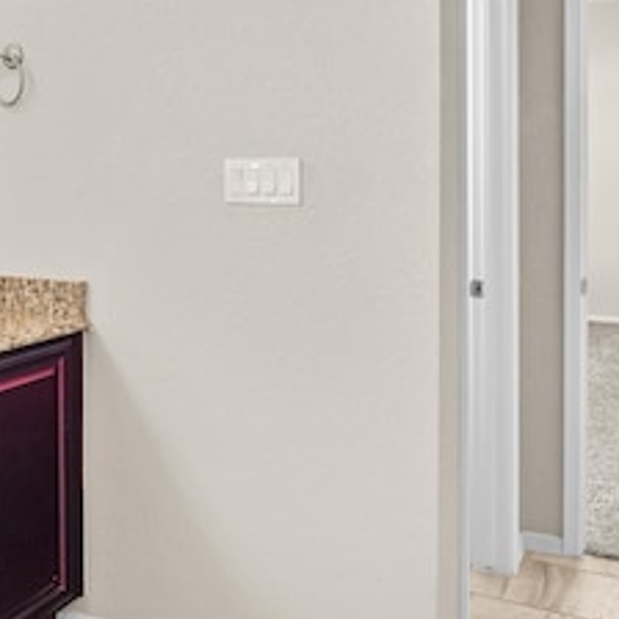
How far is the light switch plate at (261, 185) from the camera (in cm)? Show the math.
Edges: (222, 182), (301, 182)
True size ≈ 20.0 cm
Size in the image = 301 - 222 = 79 px
Focal length ≈ 850 px
Depth = focal length * true size / size in the image = 850 * 20.0 / 79 = 215.2 cm
